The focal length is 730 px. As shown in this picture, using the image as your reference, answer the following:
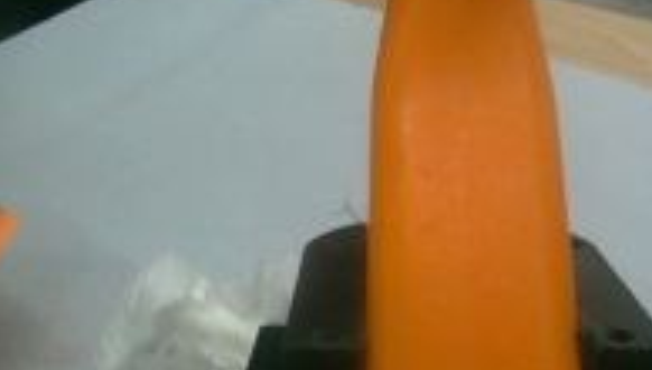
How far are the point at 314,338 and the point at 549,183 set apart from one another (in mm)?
31

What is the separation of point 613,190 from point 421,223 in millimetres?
249

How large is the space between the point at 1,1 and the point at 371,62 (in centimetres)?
84.4

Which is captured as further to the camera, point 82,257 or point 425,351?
point 82,257

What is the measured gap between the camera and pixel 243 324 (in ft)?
0.744

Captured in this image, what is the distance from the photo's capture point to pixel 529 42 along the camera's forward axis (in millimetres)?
88

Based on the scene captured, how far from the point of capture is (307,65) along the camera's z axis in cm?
43.0

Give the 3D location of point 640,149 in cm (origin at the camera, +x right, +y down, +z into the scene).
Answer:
(14.1, -1.6, 31.9)

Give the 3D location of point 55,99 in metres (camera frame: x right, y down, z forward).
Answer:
(-0.160, -0.050, 0.452)

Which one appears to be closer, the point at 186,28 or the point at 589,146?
the point at 589,146

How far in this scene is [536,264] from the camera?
0.076 m

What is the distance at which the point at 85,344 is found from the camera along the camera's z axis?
0.289 meters

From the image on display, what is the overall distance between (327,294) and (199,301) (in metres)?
0.151

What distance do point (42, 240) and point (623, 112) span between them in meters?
0.279

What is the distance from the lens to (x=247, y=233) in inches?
12.80

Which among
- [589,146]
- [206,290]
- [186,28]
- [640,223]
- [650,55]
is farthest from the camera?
[186,28]

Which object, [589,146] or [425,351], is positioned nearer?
[425,351]

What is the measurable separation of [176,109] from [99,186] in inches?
2.71

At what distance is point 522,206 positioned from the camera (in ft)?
0.258

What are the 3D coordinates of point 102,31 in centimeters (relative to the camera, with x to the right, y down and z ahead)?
(-15.0, -10.2, 51.6)

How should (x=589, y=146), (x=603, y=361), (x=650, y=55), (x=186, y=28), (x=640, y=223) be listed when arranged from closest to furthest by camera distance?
(x=603, y=361)
(x=640, y=223)
(x=589, y=146)
(x=650, y=55)
(x=186, y=28)

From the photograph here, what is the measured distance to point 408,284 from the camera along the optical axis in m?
0.077

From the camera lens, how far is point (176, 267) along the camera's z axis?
233 mm
